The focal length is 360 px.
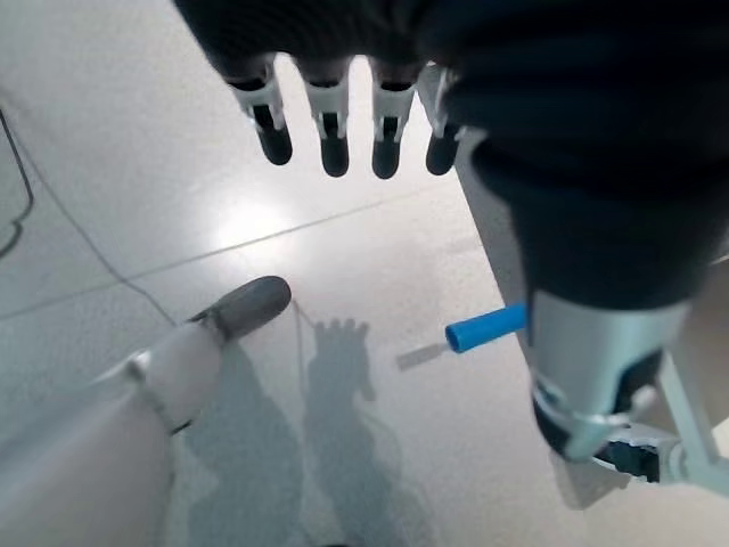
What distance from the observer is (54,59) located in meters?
0.582

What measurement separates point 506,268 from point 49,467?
71.2 centimetres

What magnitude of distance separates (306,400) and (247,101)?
21.21 inches

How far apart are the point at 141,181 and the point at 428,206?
1.646 feet

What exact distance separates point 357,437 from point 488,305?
0.350m

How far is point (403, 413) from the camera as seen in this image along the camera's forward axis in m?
0.632

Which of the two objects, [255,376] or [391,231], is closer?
[255,376]

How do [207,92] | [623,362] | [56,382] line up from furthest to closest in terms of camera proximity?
[207,92] > [56,382] > [623,362]

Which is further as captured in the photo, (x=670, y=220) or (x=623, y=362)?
(x=623, y=362)

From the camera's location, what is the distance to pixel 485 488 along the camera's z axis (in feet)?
2.123

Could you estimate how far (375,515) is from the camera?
599mm

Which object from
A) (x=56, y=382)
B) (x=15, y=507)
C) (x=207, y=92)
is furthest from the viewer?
(x=207, y=92)

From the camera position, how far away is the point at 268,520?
0.560 meters

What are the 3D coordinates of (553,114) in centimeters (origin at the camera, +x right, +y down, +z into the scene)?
(3.3, -3.2, 6.4)

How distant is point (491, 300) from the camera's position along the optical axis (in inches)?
27.69

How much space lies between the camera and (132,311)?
55.7 centimetres

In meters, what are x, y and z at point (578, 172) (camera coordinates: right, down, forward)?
(0.043, -0.024, 0.073)

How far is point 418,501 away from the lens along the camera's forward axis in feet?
2.028

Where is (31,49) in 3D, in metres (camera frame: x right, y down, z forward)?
(-0.560, -0.401, 0.576)

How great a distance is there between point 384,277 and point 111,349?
45.1cm

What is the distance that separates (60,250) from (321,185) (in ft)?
1.378

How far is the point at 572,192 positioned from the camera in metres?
0.074

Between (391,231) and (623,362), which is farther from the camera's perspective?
(391,231)
